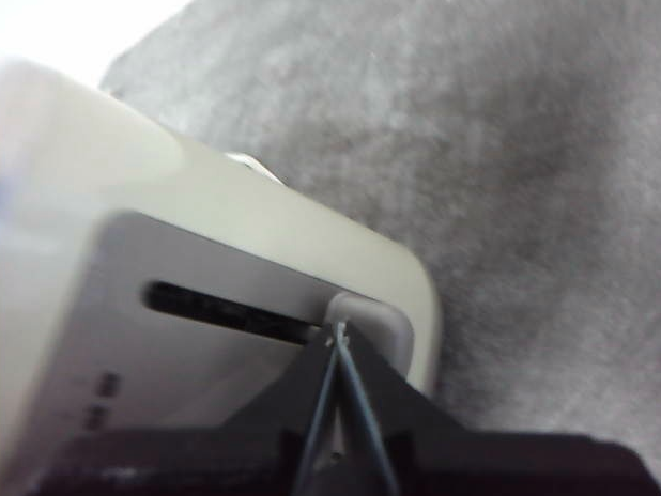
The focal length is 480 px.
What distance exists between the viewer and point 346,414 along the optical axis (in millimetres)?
112

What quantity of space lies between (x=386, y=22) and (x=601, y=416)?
0.265 meters

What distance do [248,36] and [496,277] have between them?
0.382 m

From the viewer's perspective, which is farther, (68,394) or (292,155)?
(292,155)

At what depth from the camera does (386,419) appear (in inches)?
3.25

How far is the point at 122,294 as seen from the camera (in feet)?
0.381

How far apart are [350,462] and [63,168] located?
94 millimetres

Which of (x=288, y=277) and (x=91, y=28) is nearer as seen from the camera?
(x=288, y=277)

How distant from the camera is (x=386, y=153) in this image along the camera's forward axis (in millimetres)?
279

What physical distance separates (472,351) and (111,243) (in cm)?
14.9

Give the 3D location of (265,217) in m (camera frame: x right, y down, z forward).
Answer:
(-0.020, -0.010, 0.151)

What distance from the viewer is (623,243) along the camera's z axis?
0.571ft

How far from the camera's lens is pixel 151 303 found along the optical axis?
12.6 cm

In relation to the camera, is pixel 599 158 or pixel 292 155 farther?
pixel 292 155

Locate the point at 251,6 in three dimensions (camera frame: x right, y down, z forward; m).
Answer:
(-0.080, -0.246, 0.492)

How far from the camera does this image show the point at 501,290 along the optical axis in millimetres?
202

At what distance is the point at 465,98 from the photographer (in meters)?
0.248

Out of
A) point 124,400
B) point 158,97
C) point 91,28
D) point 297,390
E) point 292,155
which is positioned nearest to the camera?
point 297,390

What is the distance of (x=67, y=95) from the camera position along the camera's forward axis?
0.117m

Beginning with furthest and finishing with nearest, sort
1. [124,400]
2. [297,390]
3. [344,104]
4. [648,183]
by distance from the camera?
[344,104]
[648,183]
[124,400]
[297,390]

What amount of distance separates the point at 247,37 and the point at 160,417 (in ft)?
1.420

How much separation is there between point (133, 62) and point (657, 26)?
2.545 feet

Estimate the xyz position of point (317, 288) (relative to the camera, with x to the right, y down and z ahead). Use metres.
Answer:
(-0.004, 0.013, 0.159)
